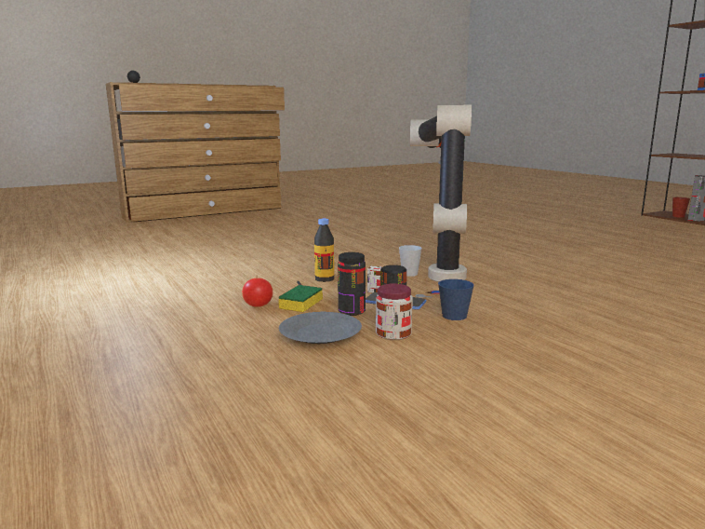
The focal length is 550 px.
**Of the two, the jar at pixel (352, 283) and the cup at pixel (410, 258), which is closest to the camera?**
the jar

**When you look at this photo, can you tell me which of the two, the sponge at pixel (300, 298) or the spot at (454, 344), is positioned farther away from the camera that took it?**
the sponge at pixel (300, 298)

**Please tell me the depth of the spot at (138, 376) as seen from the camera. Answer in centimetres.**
around 108 cm

